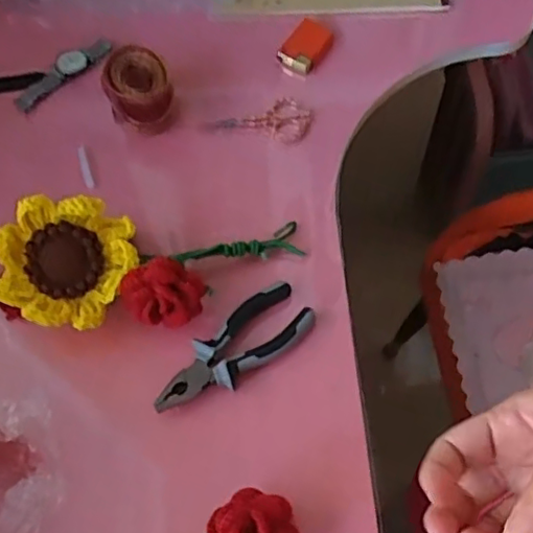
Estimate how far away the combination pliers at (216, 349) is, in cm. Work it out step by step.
Opposite edges: (161, 412), (304, 308)
Physical size across the view ~ 15.1 cm
Apparent size = sqrt((304 - 161)**2 + (412 - 308)**2) = 177 px
Focal length ~ 650 px
Distance = focal length * physical size / apparent size = 650 * 15.1 / 177 = 55.5 cm
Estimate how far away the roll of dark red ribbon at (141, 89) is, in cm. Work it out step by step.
Opposite edges: (137, 45), (137, 129)
Physical size across the view ~ 8.3 cm
Apparent size = 129 - 45 = 84 px
Distance = focal length * physical size / apparent size = 650 * 8.3 / 84 = 64.2 cm
